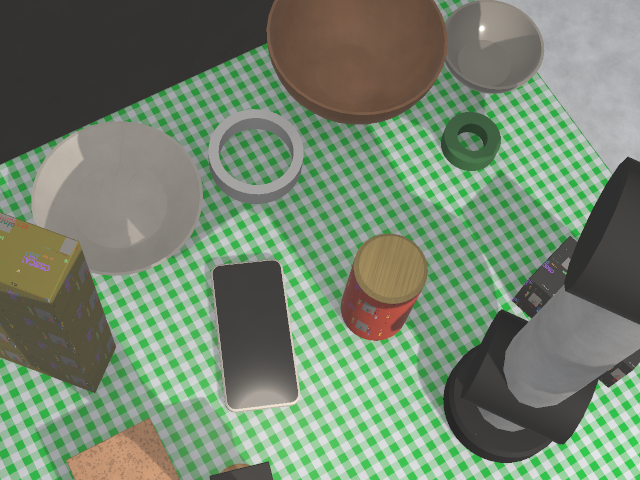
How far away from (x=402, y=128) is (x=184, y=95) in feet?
0.766

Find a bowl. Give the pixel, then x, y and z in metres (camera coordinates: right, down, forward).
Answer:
(492,46), at (0.191, -0.214, 1.149)

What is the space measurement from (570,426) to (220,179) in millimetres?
415

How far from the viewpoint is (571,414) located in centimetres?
85.8

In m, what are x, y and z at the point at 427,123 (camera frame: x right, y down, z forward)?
(0.115, -0.124, 1.111)

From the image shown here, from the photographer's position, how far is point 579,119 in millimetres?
2103

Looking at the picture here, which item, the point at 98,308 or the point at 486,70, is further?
the point at 486,70

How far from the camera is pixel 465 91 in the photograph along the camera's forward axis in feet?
3.707

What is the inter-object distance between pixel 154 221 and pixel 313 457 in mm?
281

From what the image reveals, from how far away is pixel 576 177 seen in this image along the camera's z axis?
1.101 meters

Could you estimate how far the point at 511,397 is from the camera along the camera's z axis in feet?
2.843

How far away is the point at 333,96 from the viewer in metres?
1.109

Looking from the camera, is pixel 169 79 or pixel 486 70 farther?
pixel 169 79

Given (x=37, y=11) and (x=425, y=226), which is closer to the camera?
(x=425, y=226)

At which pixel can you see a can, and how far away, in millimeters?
[383,286], 906 millimeters

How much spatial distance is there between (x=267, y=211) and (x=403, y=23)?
0.257 metres

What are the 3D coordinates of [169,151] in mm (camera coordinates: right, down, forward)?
(-152, -90, 1053)

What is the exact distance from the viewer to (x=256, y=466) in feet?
2.952

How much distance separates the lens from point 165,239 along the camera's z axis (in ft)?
3.359
